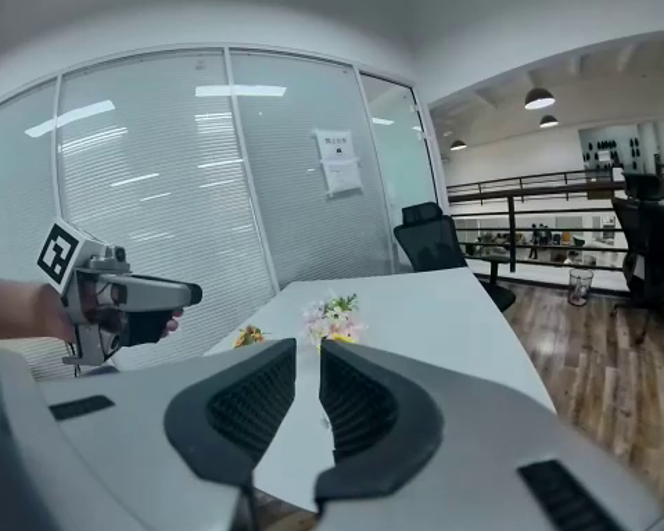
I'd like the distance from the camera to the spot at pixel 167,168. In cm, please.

about 82.0 centimetres

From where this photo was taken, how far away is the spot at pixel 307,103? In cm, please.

about 120.2 centimetres

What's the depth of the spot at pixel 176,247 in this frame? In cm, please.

about 91.6 centimetres

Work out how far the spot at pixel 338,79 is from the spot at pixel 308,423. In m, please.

about 2.058 metres

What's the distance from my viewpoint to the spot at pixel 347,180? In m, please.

about 1.464 metres

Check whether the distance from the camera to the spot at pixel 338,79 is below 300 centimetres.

yep

